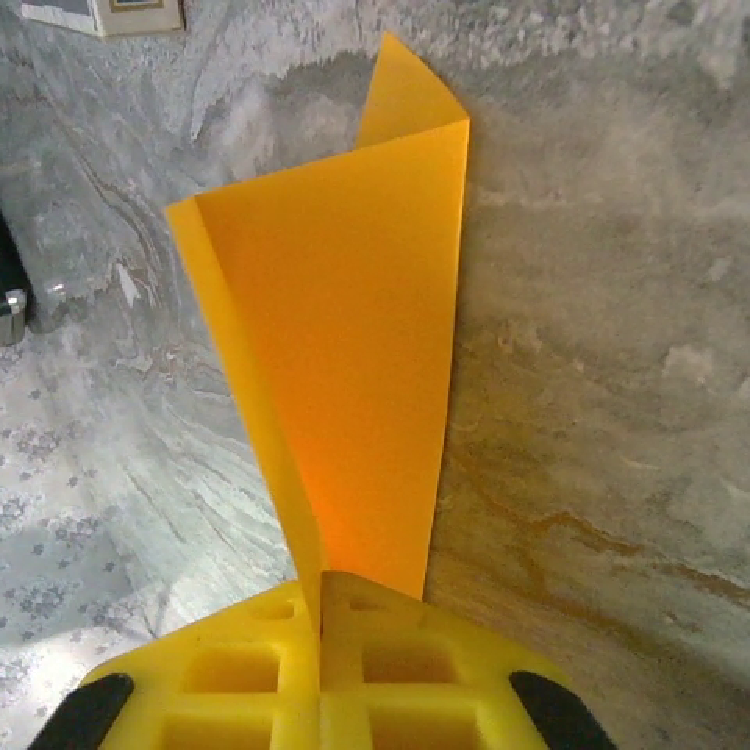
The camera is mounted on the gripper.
For the fingertips to be even with the sheet at <360, 344>, the arm must advance 18 mm.
The lateral and vertical move bringing the gripper in line with the sheet at <360, 344> is 6 mm right and 36 mm up.
